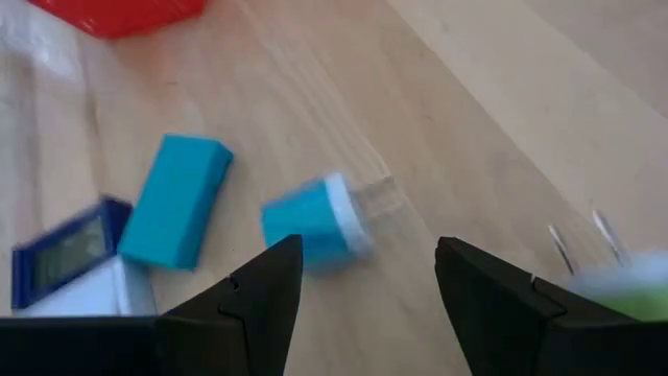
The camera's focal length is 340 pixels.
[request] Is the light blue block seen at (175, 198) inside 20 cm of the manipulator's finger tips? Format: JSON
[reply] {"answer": true}
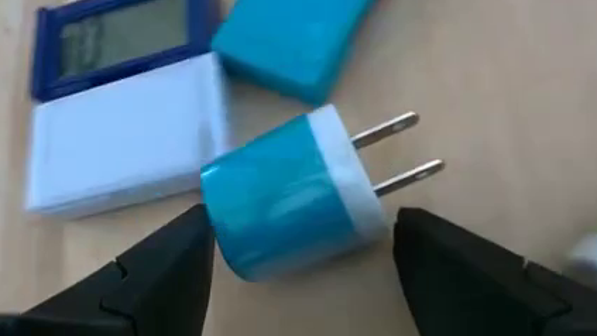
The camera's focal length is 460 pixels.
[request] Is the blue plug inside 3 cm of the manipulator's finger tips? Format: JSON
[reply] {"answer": true}
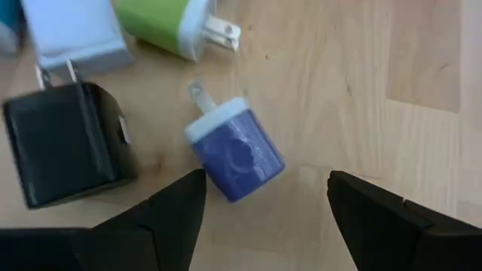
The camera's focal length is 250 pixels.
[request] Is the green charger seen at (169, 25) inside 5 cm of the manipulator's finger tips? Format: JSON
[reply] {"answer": false}
